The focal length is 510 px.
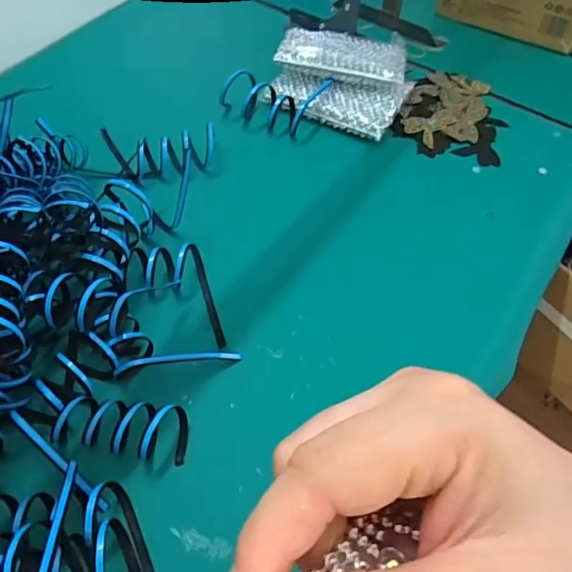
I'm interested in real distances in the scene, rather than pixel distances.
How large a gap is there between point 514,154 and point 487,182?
0.08 meters

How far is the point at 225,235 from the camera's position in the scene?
700 mm

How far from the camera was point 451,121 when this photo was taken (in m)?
0.83

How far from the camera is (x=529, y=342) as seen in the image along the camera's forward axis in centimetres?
87.2

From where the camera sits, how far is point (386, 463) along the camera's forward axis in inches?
4.70

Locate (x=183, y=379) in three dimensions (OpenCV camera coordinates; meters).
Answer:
(-0.116, 0.106, 0.571)

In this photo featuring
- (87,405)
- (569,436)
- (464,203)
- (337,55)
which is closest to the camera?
(87,405)

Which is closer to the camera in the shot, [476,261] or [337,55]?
[476,261]

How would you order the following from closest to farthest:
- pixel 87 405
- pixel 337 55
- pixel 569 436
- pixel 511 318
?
pixel 87 405 < pixel 511 318 < pixel 337 55 < pixel 569 436

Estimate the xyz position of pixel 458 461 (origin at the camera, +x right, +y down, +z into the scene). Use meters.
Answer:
(0.041, 0.042, 0.121)

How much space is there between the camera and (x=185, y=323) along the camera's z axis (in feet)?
2.00

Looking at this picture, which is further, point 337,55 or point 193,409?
point 337,55

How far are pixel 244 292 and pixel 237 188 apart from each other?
187 mm

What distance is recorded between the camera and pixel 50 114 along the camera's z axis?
78.2cm

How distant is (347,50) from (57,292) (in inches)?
23.25

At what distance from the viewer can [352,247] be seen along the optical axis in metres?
0.68

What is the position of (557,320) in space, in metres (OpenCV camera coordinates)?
(0.439, 0.056, 0.818)

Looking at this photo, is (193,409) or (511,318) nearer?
(193,409)

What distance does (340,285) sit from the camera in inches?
25.49

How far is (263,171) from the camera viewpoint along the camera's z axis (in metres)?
0.77

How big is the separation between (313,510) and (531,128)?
86.7 centimetres

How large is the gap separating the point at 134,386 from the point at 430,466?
1.617 feet

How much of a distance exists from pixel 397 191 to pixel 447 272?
0.15m
